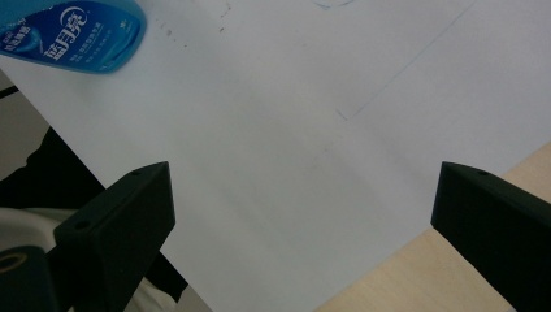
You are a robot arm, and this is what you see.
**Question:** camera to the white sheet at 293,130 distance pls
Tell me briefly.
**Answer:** The depth is 31 cm.

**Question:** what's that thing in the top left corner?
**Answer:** it's a blue plastic bottle with white chinese writing on it.

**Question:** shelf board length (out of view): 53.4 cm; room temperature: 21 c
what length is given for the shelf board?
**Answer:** 53.4 cm

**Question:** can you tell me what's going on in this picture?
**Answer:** a robot gripper's dark fingers are held over a white sheet on a wooden surface, with part of a blue bottle at the upper left.

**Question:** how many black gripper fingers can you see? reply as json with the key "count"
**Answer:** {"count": 2}

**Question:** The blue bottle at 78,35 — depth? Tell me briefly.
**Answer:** It's about 26 cm away.

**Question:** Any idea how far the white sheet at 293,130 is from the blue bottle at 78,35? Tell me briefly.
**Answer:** 23 cm or so.

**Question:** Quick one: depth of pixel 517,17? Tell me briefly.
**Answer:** The camera is 26 cm from pixel 517,17.

